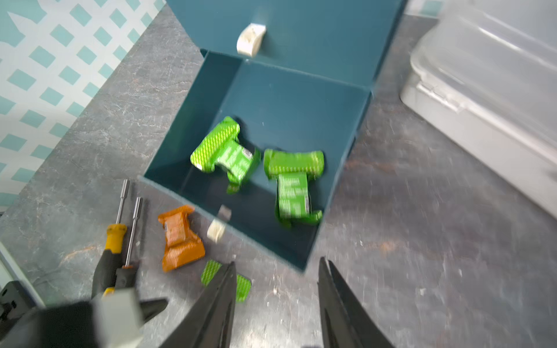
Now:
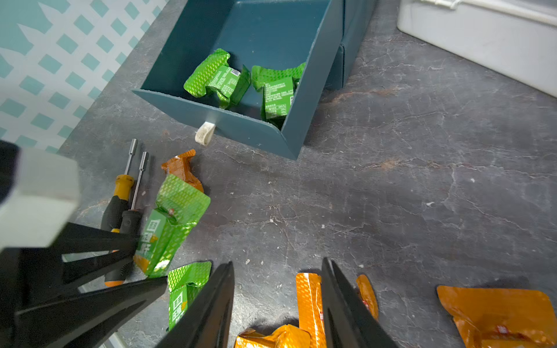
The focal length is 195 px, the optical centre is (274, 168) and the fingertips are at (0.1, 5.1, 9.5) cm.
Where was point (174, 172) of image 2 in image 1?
[173, 229]
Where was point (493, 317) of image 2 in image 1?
out of view
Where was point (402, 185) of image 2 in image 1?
[398, 269]
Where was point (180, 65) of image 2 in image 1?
[186, 128]
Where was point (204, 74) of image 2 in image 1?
[212, 145]
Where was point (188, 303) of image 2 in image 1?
out of view
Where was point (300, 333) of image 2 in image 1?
out of view
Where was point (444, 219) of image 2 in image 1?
[434, 308]
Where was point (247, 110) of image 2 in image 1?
[256, 191]
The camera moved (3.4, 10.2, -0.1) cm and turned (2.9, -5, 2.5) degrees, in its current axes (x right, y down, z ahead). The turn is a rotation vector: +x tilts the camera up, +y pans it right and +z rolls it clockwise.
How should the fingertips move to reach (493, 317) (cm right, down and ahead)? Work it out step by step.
In image 1: out of view, so can't triangulate
Estimated depth ≈ 15.9 cm
Right of the camera ≈ 17.9 cm
Down from the camera ≈ 11.4 cm
Offset = (right, down, depth) − fingertips = (17.9, 11.4, 15.9) − (0.1, 5.1, 9.5) = (17.8, 6.3, 6.4) cm
Would closing now pinch that exact spot? no
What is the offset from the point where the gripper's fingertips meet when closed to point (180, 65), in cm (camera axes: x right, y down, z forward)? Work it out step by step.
In image 1: (186, 128)
Lens distortion: small
Corrected for the turn = (186, 128) rotated by (-2.9, 5, -2.5) degrees = (205, 143)
Parallax in y = 143 − 65 = 78 px
Pixels from centre = 143 − 168 = -25 px
Depth = (focal length × move down − pixels from centre × move ahead) ÷ parallax = (195 × 10.2 − (-25) × (-0.1)) ÷ 78 = (1989 − 2.5) ÷ 78 = 1986.5 ÷ 78 = 25.5 cm
Right of the camera ≈ -12.2 cm
Down from the camera ≈ -12.5 cm
Offset = (right, down, depth) − fingertips = (-12.2, -12.5, 25.5) − (0.1, 5.1, 9.5) = (-12.3, -17.6, 16.0) cm
Would closing now pinch that exact spot? no
